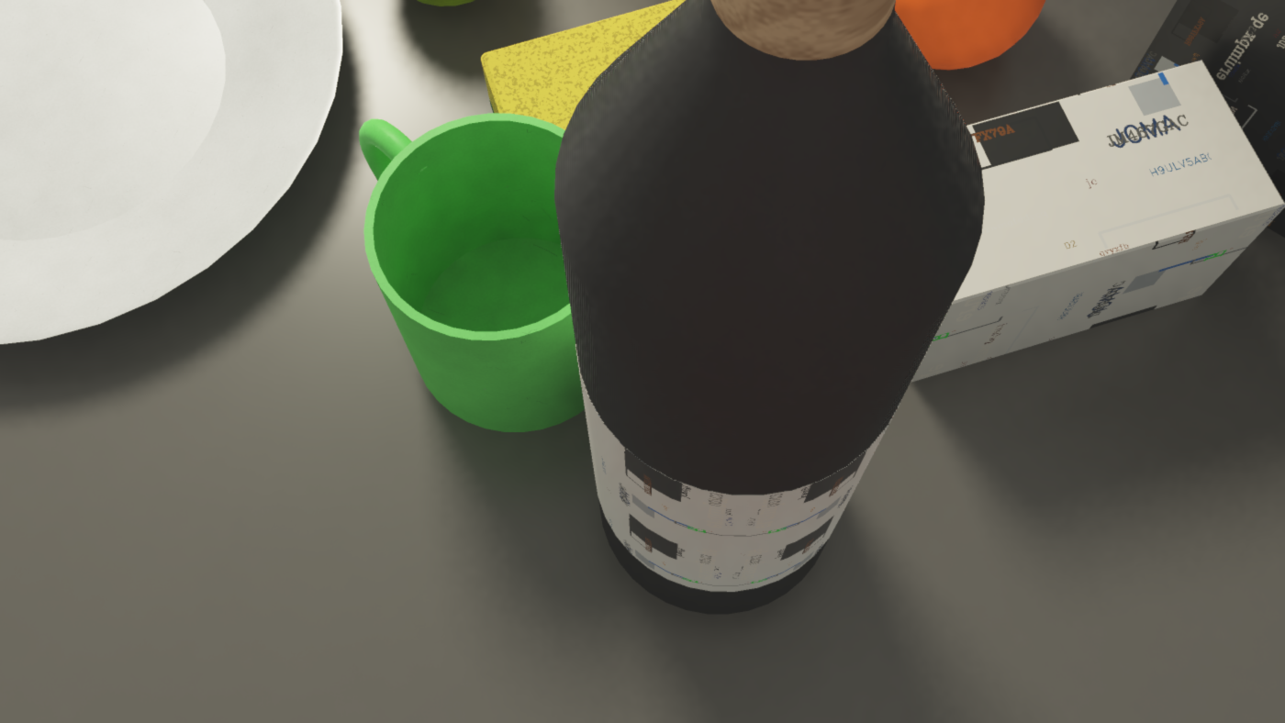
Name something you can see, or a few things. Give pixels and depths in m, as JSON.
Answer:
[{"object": "mug", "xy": [476, 265], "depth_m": 0.505}]

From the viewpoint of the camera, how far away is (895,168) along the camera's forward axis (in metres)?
0.22

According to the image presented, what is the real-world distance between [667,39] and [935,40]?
0.31m

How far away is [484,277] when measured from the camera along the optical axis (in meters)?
0.50

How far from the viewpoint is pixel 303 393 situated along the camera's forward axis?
49.0cm

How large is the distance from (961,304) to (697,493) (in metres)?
0.15

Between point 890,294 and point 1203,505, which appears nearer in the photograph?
point 890,294

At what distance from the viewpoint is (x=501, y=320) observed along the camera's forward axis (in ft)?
1.63

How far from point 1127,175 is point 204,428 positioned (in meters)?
0.35

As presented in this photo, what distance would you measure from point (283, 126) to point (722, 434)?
0.32 m

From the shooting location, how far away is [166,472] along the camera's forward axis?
1.567ft

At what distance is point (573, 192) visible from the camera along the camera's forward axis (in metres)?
0.25

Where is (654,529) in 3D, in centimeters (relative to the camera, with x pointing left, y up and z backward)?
(-0.4, -5.0, -37.0)

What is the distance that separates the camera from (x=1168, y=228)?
43.1 centimetres

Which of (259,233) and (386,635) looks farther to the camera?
(259,233)

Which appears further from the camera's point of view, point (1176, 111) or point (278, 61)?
point (278, 61)

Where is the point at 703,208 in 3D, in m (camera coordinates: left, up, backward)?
(-0.011, 0.027, -0.220)

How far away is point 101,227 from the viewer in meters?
0.51
